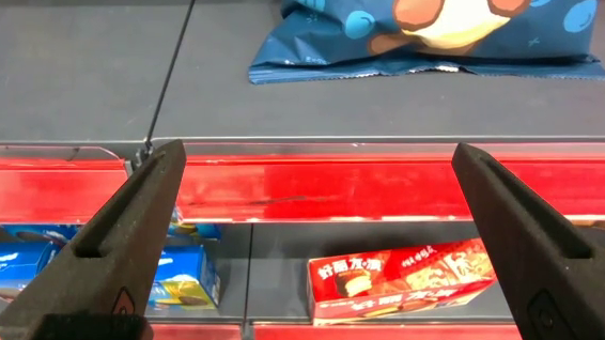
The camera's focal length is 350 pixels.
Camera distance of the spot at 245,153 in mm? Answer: 182 mm
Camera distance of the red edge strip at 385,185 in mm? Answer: 186 mm
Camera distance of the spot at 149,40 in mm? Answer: 234 mm
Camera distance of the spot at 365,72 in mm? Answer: 207 mm
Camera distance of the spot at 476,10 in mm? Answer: 168 mm
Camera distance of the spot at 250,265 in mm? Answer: 564 mm
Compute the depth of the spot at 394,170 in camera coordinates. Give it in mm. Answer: 181 mm
